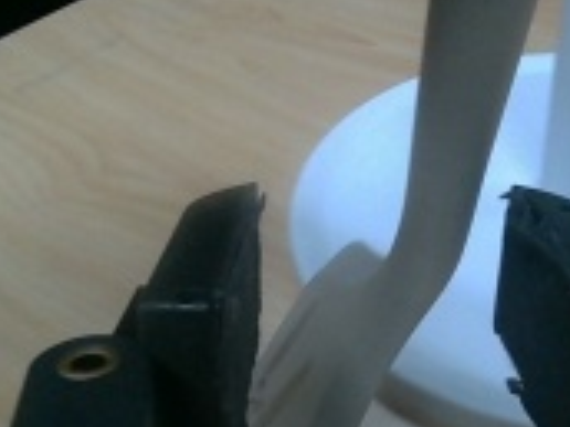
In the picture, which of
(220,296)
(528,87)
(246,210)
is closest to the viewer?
(220,296)

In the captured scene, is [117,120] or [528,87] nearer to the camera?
[528,87]

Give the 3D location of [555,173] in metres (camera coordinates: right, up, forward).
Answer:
(0.097, 0.014, 0.256)

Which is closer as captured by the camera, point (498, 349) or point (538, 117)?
point (498, 349)

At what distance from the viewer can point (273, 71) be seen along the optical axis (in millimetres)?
397

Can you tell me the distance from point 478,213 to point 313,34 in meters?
0.20

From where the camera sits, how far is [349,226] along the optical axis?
274mm

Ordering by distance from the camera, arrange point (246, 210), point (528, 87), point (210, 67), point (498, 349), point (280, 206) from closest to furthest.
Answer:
1. point (246, 210)
2. point (498, 349)
3. point (280, 206)
4. point (528, 87)
5. point (210, 67)

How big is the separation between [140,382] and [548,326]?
4.8cm

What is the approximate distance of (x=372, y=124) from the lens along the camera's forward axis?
1.053ft

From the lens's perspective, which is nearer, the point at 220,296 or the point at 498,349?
the point at 220,296

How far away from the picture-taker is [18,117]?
1.328 ft

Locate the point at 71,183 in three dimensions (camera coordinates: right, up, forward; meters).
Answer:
(-0.101, 0.014, 0.346)

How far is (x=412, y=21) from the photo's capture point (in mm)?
417

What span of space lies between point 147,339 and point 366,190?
22.0cm

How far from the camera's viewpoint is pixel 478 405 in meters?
0.20

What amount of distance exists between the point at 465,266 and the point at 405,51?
0.585ft

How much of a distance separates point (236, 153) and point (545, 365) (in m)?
0.27

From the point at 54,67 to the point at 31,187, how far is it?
0.12 meters

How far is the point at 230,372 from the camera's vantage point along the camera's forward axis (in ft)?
0.26

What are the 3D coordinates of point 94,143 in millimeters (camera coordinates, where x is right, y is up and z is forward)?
(-96, 35, 369)

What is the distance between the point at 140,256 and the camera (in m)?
0.30

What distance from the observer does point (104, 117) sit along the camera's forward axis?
389 mm
